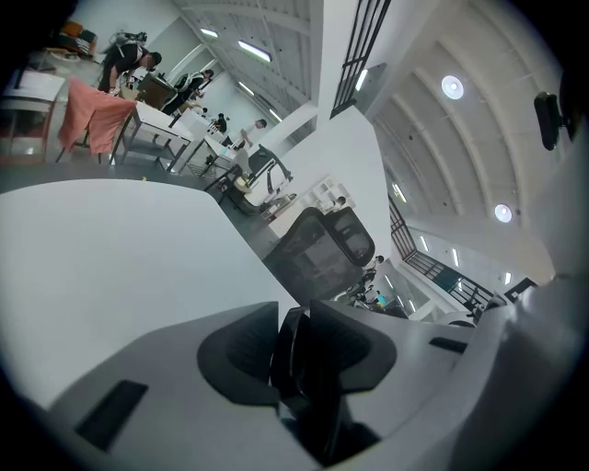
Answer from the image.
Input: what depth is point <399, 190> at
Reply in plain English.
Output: The depth is 21.2 ft.
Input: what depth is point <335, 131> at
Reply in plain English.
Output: The depth is 10.1 ft.
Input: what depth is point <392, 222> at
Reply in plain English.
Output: The depth is 16.2 ft.
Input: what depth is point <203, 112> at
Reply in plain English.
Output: The depth is 13.4 ft.
